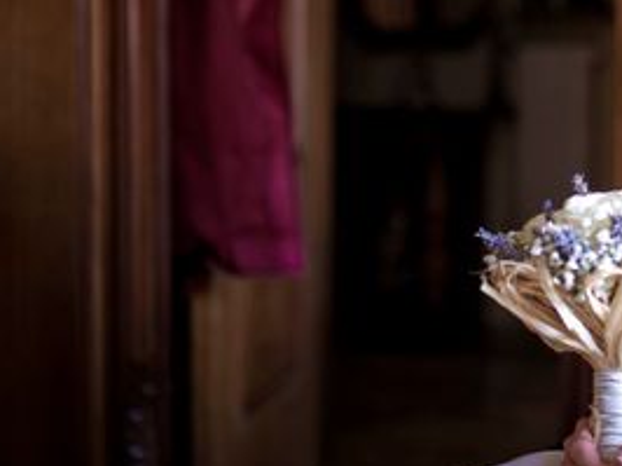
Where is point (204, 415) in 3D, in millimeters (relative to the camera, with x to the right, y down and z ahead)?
(-251, 438, 2970)

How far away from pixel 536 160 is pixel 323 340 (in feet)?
6.74

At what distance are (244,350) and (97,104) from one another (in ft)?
2.93

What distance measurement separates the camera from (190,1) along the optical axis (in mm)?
2763

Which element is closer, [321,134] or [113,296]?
[113,296]

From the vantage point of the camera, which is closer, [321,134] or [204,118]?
[204,118]

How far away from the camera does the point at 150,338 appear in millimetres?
2658

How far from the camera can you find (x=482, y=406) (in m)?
4.59

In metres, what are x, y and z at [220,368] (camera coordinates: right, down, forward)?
(-0.22, 0.33, 3.01)

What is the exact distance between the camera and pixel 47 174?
95.5 inches

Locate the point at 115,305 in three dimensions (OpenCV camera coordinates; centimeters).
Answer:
(-41, 15, 260)

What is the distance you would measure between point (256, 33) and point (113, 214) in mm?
563

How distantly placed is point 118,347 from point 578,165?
3298mm

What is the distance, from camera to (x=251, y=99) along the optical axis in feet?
9.09

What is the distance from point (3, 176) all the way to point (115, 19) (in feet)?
1.35

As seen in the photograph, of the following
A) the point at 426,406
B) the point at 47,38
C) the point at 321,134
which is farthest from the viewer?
the point at 426,406

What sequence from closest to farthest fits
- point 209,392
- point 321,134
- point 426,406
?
point 209,392
point 321,134
point 426,406

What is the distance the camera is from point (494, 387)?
4.90m

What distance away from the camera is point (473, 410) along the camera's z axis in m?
4.52

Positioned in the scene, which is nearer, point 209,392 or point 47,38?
point 47,38

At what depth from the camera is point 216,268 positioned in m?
2.94

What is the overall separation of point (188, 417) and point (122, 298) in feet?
1.77

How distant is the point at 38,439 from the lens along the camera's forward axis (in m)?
2.49
